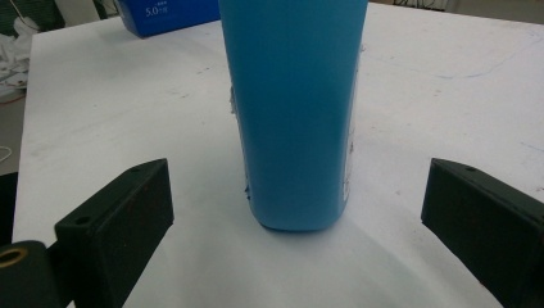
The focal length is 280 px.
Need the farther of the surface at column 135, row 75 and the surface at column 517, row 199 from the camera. The surface at column 135, row 75.
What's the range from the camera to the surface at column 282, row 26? Approx. 7.2 cm.
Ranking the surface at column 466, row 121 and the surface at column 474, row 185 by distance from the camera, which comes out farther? The surface at column 466, row 121.
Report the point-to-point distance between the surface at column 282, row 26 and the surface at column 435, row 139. Approx. 13.8 cm.
